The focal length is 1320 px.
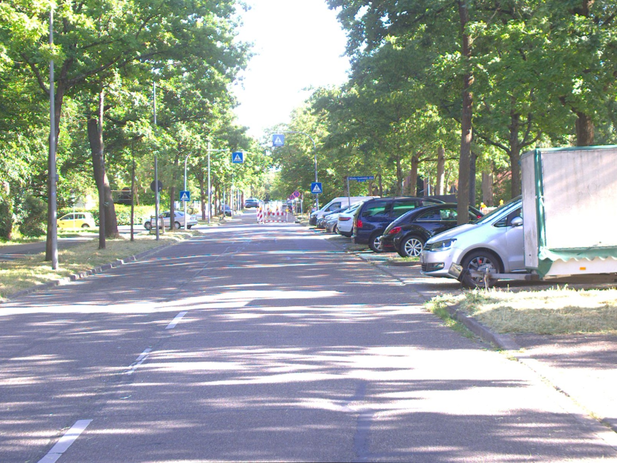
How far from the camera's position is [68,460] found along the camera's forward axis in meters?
8.23

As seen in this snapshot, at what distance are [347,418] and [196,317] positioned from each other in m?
9.35

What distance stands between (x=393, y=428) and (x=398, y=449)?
27.3 inches

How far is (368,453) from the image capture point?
27.4 feet

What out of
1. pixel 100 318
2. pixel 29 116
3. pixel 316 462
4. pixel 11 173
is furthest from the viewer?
pixel 11 173

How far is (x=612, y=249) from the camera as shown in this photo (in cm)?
2007

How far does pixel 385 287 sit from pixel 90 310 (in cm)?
615

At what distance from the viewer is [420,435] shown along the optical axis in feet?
29.6

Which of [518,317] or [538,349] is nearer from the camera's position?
[538,349]

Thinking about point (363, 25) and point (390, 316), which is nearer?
point (390, 316)

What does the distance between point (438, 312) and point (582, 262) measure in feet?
8.86

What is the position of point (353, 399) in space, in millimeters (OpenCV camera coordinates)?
(361, 1355, 10727)

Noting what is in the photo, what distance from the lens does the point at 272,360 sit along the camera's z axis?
524 inches

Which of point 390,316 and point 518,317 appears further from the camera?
point 390,316

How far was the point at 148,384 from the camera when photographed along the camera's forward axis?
38.9 feet

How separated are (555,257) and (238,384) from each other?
9524mm

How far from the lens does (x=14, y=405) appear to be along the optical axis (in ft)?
35.8

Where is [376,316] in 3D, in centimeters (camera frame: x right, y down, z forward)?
(96, 119, 1863)

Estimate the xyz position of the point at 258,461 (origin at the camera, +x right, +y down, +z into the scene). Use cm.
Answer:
(-30, 140, 808)

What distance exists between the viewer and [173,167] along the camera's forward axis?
74.5 m

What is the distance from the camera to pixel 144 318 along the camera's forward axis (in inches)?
773

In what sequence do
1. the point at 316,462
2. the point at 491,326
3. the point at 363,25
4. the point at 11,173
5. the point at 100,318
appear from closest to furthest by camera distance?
the point at 316,462, the point at 491,326, the point at 100,318, the point at 363,25, the point at 11,173

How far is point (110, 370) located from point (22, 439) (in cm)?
397
